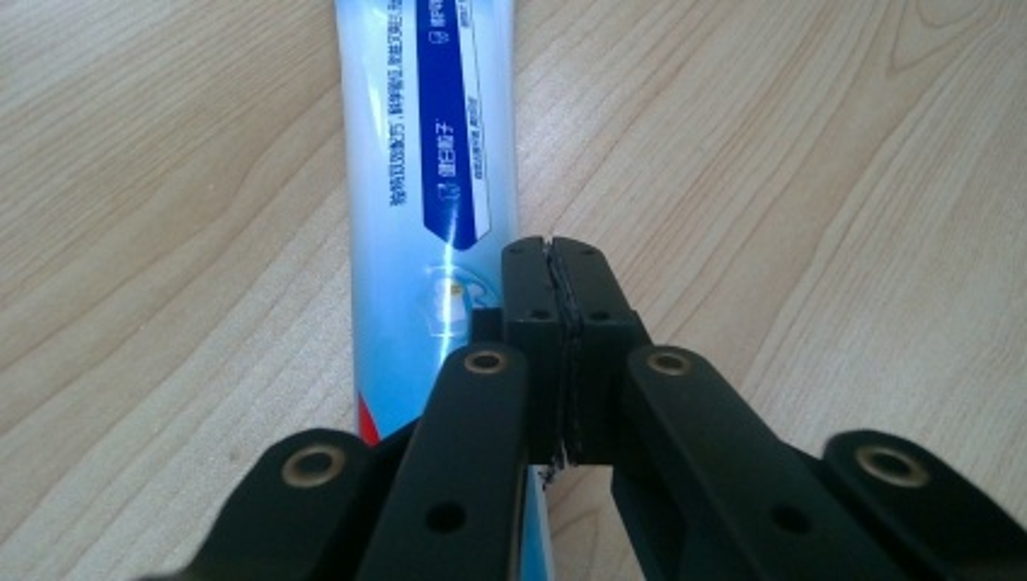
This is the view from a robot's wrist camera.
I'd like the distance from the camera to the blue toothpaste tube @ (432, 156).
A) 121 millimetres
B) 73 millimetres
A
